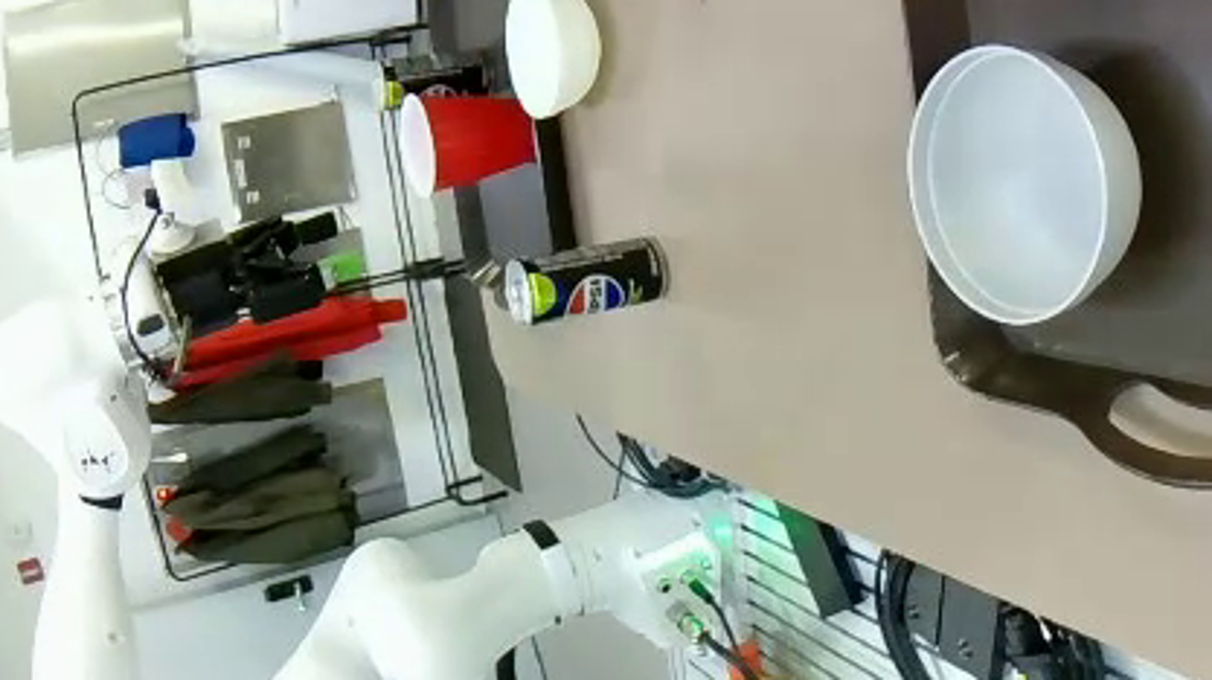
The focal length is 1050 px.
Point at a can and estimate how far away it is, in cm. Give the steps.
Location: (576, 283)
Edge pixels: (503, 296), (664, 268)
Span in pixels = √((664 - 503)² + (296 - 268)²) = 163 px
Actual span ≈ 12.6 cm
Distance from the camera = focal length × actual span / span in pixels = 1050 × 12.6 / 163 = 81.2 cm
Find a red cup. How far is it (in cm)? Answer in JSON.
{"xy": [460, 143], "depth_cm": 90.4}
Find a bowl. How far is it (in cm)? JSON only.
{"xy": [1021, 152], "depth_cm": 44.8}
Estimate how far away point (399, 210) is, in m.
4.126
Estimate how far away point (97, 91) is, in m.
3.491
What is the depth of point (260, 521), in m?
3.942
